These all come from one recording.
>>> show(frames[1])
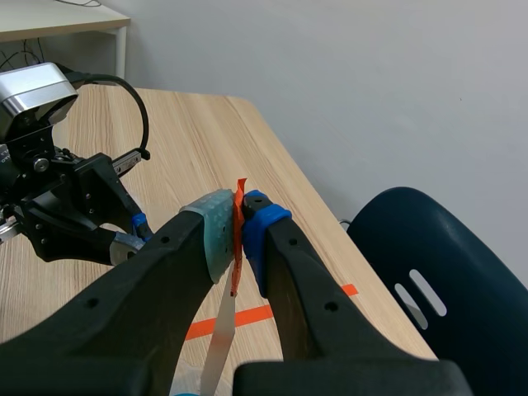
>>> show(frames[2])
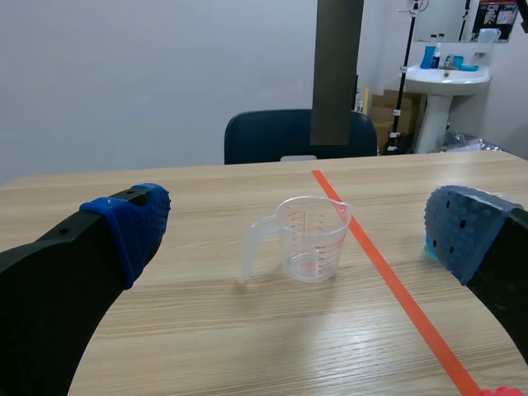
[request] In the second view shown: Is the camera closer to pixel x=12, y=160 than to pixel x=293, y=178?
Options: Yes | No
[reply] No
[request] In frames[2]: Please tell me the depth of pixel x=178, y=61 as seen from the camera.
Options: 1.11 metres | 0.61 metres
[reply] 1.11 metres
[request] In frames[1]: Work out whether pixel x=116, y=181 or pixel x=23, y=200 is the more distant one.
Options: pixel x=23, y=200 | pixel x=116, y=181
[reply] pixel x=116, y=181
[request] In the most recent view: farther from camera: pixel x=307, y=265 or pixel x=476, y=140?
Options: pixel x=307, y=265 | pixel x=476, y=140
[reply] pixel x=476, y=140
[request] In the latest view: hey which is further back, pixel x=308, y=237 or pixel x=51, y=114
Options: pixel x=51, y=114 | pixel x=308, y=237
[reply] pixel x=51, y=114
